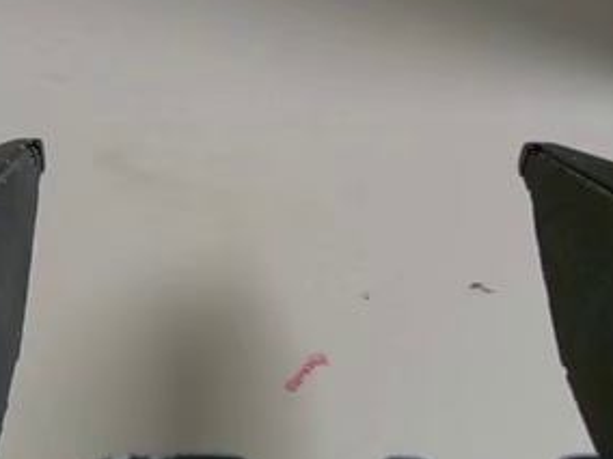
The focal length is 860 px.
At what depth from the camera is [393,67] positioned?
0.621 feet

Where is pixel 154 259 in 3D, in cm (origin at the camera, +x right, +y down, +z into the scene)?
(-2.8, 0.5, 15.8)

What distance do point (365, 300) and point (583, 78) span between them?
0.077 metres

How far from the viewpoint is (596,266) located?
3.63 inches

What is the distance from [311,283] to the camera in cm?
15.7

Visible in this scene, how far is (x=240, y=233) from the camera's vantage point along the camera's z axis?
16.2 cm

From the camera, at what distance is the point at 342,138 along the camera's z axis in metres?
0.177

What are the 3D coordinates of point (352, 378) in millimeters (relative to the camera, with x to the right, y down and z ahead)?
(7, 24, 146)

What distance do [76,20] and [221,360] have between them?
95mm

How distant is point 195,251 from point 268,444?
39 millimetres

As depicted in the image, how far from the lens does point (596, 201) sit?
9.2cm

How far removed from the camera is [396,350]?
15.0 centimetres

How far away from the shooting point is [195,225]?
0.163 metres

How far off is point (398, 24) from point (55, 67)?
8.0cm

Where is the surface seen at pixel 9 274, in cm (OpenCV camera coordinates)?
(-3.2, 0.5, 9.0)

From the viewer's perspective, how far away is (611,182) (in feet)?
0.300

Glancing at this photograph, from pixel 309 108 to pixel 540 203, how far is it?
0.084 meters
